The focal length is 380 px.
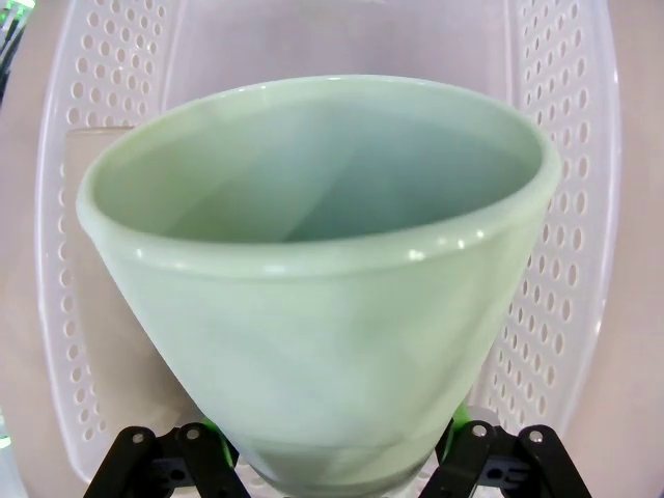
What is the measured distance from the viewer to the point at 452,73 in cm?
16.4

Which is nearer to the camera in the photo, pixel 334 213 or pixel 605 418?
pixel 334 213

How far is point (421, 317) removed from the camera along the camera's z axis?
0.065m

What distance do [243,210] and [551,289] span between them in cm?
11.5

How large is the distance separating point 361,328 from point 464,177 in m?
0.065

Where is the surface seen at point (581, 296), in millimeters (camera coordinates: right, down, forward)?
(79, 11, 102)

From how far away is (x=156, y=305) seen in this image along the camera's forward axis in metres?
0.067

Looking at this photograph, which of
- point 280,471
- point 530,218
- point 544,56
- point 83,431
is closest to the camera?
point 530,218

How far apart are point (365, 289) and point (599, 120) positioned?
95 mm

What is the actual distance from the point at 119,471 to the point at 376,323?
0.082 metres

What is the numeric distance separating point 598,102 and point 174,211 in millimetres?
137

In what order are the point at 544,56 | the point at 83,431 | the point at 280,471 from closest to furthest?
the point at 280,471, the point at 544,56, the point at 83,431

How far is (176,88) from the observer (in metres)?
0.188

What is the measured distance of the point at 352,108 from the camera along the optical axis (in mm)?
118

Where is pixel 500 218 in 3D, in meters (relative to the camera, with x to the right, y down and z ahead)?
(0.030, -0.008, 0.063)

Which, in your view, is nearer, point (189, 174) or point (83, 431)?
point (189, 174)

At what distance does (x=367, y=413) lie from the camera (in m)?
0.074

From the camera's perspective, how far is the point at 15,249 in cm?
22.3

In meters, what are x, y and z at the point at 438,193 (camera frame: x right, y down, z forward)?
(0.033, -0.022, 0.115)

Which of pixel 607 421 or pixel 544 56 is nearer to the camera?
pixel 544 56

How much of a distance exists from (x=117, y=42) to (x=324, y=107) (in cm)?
11.9

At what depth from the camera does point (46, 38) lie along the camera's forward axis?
0.203m

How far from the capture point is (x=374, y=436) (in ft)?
0.262
